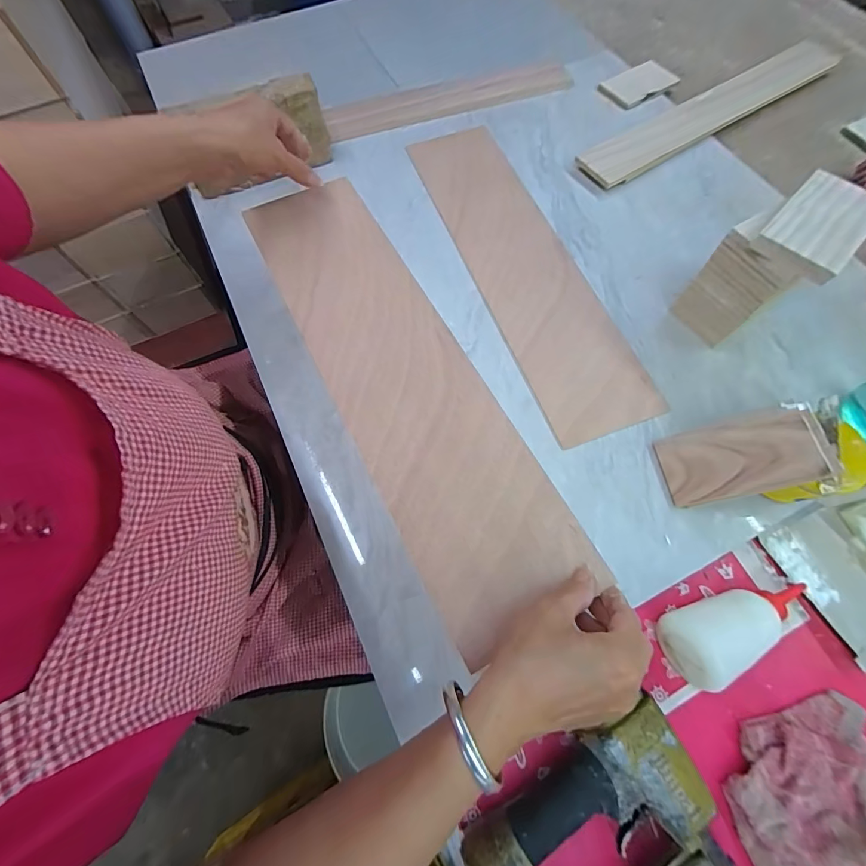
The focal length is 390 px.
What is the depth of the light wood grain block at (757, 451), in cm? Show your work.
Edge pixels: (662, 476), (827, 438)
Physical size ≈ 16.8 cm
Size in the image = √((827 − 662)² + (476 − 438)²) = 169 px
Depth = focal length × physical size / size in the image = 390 × 16.8 / 169 = 38.8 cm
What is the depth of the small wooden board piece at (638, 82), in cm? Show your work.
Edge pixels: (598, 89), (679, 79)
Physical size ≈ 14.4 cm
Size in the image = √((679 − 598)² + (89 − 79)²) = 82 px
Depth = focal length × physical size / size in the image = 390 × 14.4 / 82 = 68.5 cm
